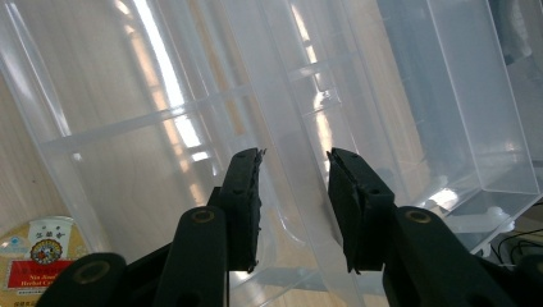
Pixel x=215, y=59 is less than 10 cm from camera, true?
Nope.
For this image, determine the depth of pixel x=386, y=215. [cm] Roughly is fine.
7
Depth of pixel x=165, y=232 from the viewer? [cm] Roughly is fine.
25
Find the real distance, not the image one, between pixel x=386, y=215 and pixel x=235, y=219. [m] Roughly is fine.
0.04
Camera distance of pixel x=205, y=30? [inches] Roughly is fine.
11
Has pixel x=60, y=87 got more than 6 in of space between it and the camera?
Yep.
